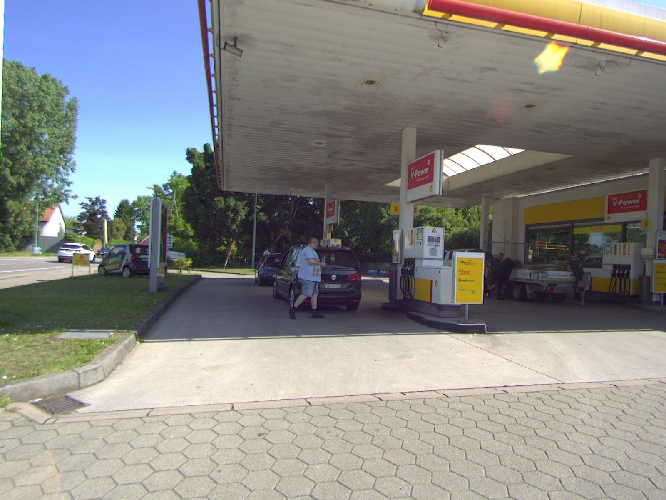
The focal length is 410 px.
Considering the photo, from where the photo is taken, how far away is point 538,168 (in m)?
15.9

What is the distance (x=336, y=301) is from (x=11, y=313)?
21.3 ft

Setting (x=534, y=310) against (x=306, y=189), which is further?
(x=306, y=189)

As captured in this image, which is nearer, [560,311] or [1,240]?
[560,311]

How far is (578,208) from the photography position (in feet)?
57.8

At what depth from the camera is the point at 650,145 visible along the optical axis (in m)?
12.5

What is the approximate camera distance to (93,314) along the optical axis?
7550 mm

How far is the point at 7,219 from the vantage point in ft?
183

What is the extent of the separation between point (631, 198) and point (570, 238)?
14.0 feet

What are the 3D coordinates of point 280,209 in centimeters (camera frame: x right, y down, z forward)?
(-492, -362, 3821)

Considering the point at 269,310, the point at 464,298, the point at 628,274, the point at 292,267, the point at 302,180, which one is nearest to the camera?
the point at 464,298

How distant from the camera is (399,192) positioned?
11219mm

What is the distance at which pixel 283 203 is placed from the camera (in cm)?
4022

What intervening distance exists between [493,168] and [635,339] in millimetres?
10926

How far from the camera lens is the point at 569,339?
740 cm

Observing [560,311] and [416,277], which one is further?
[560,311]

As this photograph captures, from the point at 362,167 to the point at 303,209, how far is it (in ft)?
74.4

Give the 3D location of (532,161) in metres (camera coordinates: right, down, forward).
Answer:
(7.29, -3.12, 15.19)

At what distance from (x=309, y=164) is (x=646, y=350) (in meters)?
12.5

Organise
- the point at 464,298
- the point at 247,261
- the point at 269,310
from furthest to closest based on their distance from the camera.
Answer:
the point at 247,261 > the point at 269,310 > the point at 464,298

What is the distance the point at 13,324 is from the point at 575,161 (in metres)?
16.4

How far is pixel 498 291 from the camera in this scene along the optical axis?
48.3 ft

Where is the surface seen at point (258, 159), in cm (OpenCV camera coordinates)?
(-296, -342, 1612)
